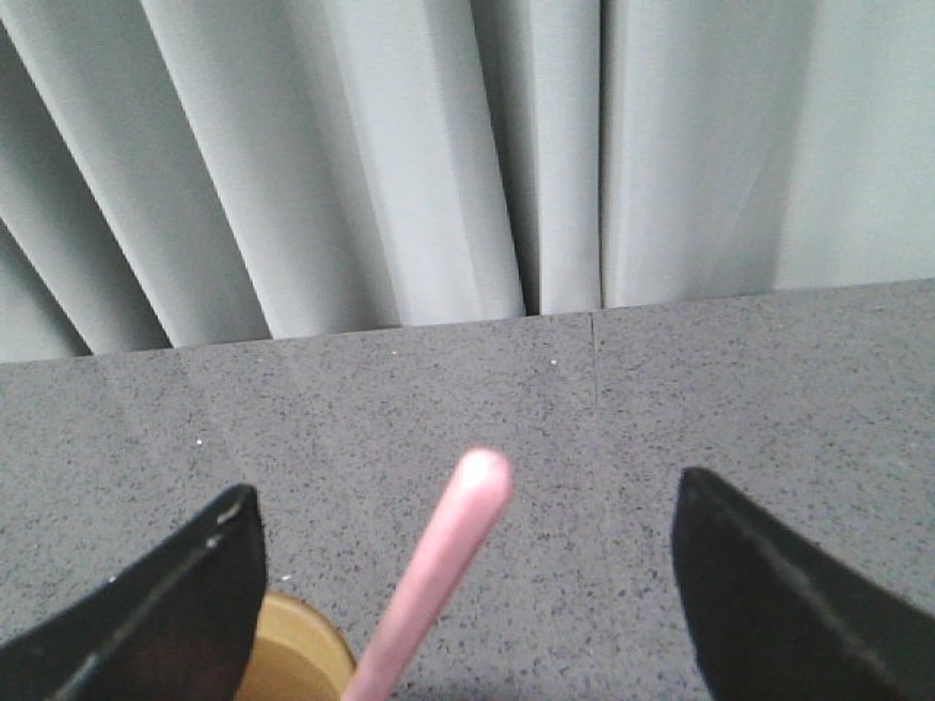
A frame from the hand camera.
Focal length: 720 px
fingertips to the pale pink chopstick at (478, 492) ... 2 cm
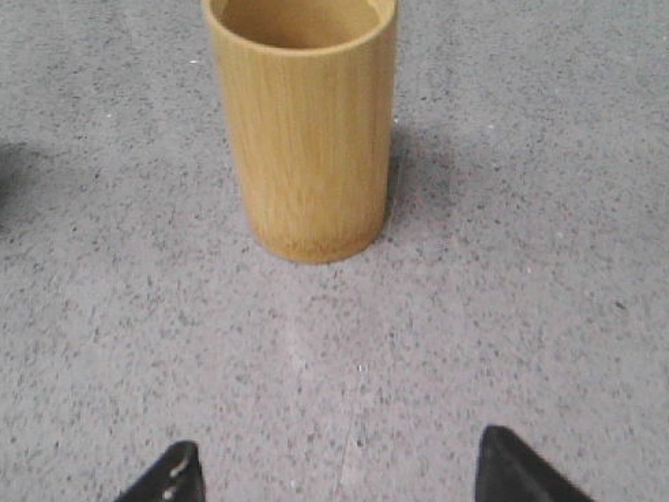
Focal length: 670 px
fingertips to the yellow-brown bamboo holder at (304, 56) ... 18 cm
